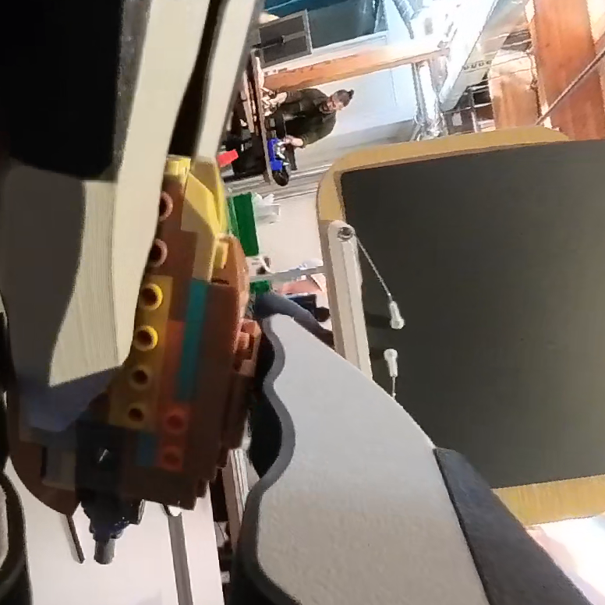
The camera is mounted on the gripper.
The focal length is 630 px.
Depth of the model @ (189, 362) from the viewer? ~11.4 cm
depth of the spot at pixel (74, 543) ~27.1 cm
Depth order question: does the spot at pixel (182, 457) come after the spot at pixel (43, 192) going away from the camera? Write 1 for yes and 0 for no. 1
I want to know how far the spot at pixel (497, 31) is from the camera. ~572.8 cm
